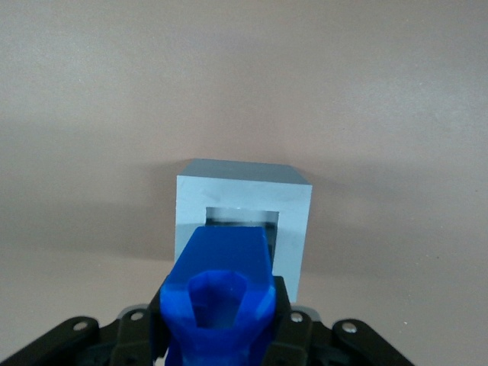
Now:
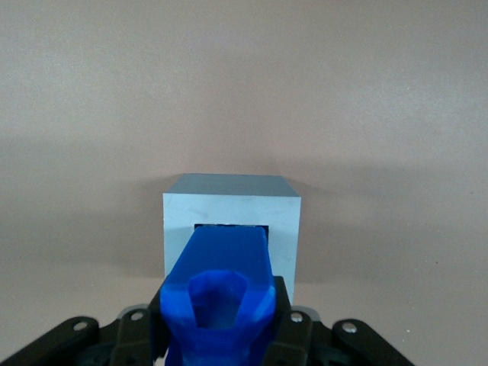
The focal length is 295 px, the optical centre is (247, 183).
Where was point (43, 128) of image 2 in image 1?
[56, 107]
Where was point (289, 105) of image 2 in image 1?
[301, 95]
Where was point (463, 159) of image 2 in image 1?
[471, 157]
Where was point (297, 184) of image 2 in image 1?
[306, 174]
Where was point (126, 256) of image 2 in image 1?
[133, 238]
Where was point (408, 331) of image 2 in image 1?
[405, 323]
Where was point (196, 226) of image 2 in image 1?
[207, 209]
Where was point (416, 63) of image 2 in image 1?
[430, 59]
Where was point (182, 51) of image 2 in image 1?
[198, 36]
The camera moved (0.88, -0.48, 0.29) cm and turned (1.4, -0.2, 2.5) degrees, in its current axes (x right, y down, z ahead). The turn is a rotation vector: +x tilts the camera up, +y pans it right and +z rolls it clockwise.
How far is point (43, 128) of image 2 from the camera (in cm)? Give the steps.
Same point in image 1: (56, 107)
Lens distortion: small
With the camera's turn undone = (56, 107) rotated by (-1.4, 0.2, -2.5) degrees = (56, 123)
Shift in x = 56 − 43 = 13 px
Pixels from centre = 56 − 247 = -191 px
Depth = (focal length × move right − pixels from centre × move ahead) / shift = (295 × 0.88 − (-191) × 0.29) / 13 = (259.6 − (-55.39)) / 13 = 314.99 / 13 = 24.2 cm
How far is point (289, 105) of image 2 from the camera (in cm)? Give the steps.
Same point in image 1: (301, 95)
Lens distortion: small
With the camera's turn undone = (301, 95) rotated by (-1.4, 0.2, -2.5) degrees = (298, 100)
Shift in x = 298 − 289 = 9 px, too small to triangulate
Estimated depth ≈ 25.9 cm
